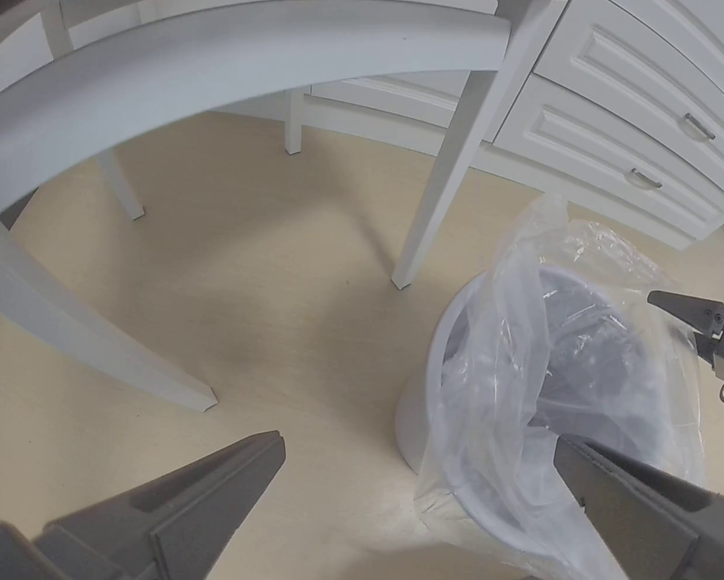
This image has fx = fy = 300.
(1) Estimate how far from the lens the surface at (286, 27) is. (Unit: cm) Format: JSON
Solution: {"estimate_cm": 9.5}
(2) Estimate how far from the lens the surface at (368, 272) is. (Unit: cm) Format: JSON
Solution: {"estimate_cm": 49.5}
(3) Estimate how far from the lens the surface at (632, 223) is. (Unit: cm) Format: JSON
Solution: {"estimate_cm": 64.6}
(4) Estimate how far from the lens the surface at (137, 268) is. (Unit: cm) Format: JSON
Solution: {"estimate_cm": 45.2}
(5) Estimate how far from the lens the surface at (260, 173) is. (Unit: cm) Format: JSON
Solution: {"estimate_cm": 57.2}
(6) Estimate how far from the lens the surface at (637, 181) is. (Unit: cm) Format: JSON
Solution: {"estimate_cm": 52.7}
